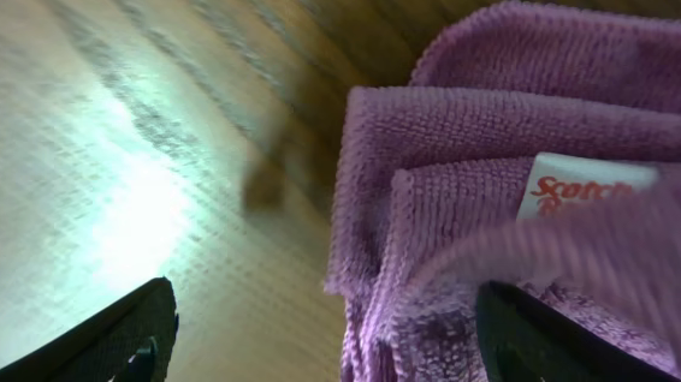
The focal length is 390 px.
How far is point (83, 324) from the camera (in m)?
0.069
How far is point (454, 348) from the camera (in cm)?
10.3
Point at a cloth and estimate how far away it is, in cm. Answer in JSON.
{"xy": [552, 79], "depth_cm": 10.0}
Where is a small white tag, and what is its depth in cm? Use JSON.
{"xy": [570, 181], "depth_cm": 8.9}
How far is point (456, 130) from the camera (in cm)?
9.2
